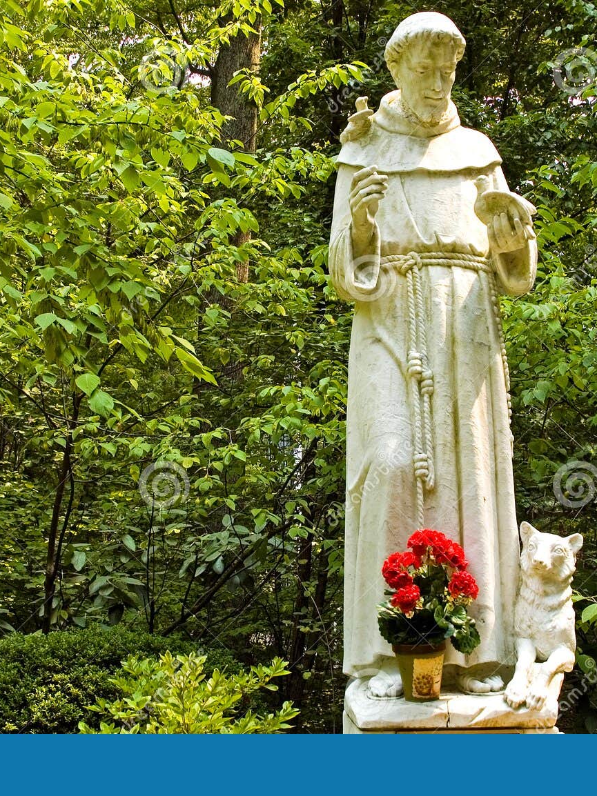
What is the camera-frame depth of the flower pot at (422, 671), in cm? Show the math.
Edge pixels: (419, 644), (419, 702)
Physical size across the view ≈ 20.1 cm
Apparent size = 702 − 644 = 58 px
Focal length ≈ 1090 px
Depth = focal length × physical size ÷ apparent size = 1090 × 20.1 ÷ 58 = 377.7 cm
